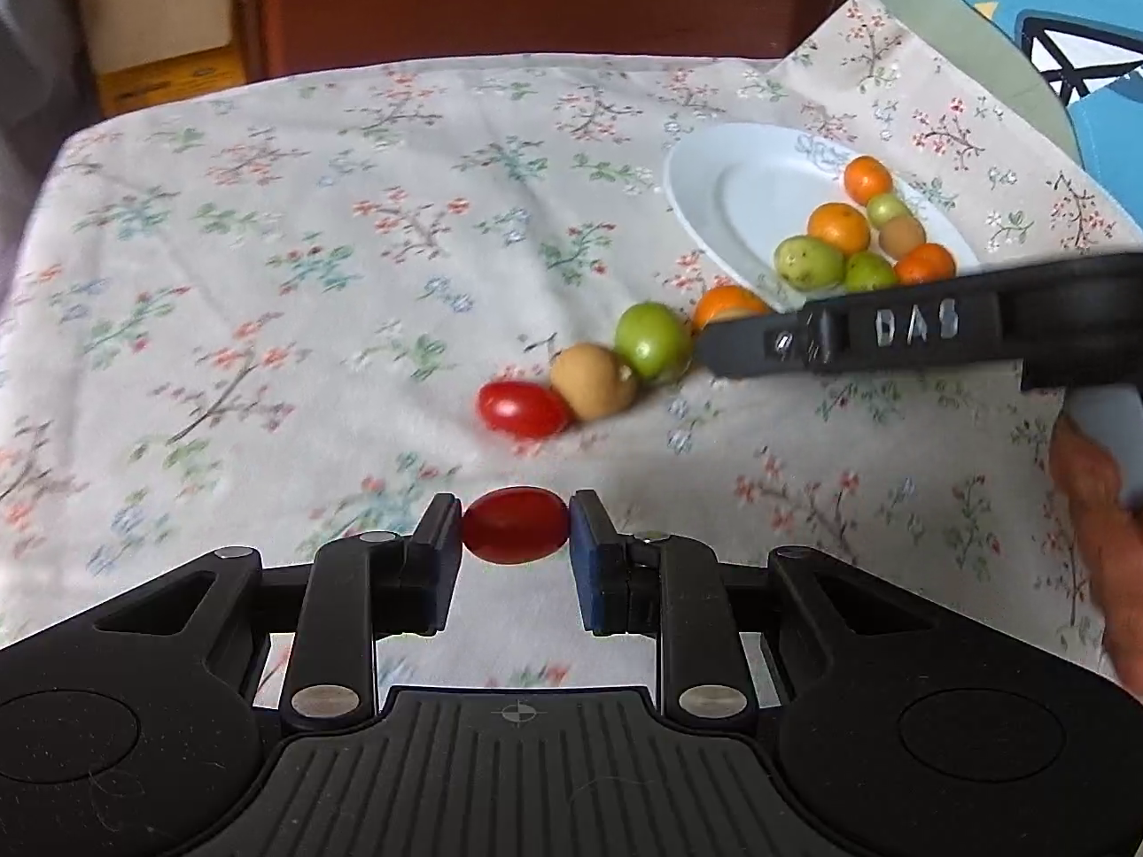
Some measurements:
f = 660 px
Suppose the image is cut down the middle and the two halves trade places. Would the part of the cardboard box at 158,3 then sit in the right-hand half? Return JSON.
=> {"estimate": "yes"}
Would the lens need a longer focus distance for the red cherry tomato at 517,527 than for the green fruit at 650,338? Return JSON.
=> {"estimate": "no"}
